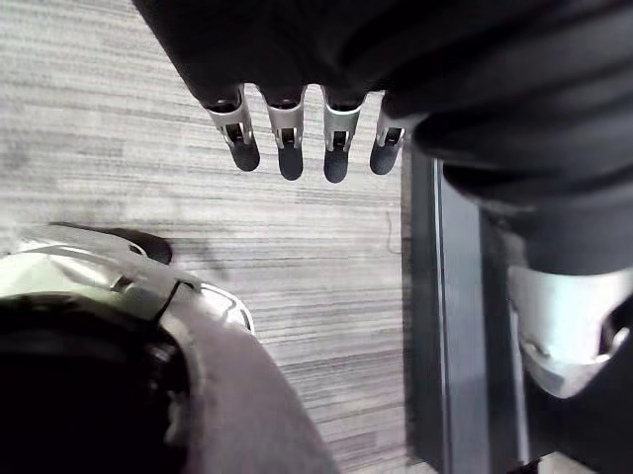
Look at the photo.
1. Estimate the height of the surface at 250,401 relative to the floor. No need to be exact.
About 0.49m.
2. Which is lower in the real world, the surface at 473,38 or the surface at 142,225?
The surface at 142,225.
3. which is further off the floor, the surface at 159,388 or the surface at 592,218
The surface at 592,218.
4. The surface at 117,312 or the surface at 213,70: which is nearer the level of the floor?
The surface at 117,312.
